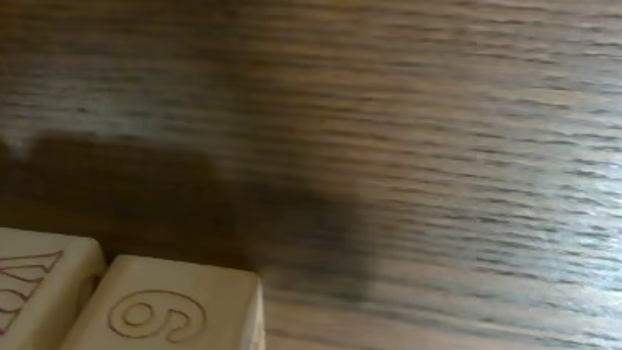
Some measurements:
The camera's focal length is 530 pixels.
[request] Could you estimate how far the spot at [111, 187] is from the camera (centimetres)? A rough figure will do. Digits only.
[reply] 10
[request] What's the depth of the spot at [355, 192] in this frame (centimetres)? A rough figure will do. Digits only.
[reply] 9
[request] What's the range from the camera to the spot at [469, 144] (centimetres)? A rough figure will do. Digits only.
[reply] 8
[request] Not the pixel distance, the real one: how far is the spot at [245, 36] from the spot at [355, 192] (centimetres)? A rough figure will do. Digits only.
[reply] 3
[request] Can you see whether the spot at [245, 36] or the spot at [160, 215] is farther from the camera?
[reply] spot at [160, 215]
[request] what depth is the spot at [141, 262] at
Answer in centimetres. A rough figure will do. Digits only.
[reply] 10
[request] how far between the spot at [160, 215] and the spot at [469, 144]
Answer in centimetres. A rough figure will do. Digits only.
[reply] 6
